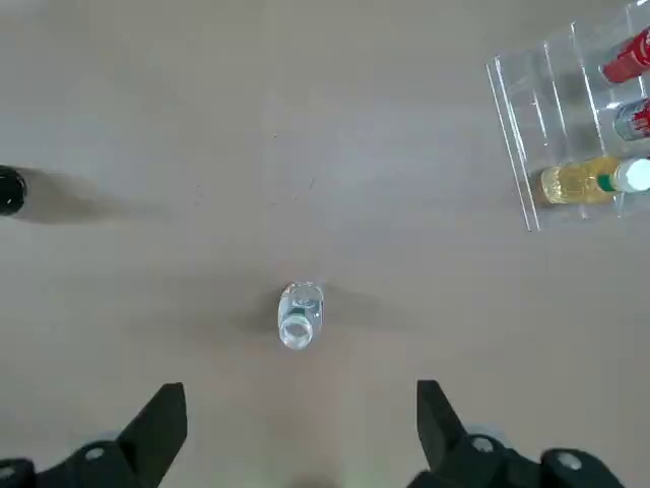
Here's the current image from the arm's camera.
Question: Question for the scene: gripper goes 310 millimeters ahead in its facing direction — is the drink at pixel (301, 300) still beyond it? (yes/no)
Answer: Yes

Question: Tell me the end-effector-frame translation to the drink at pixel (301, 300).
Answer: Shift 2.9 centimeters to the left, 7.2 centimeters down and 40.7 centimeters forward.

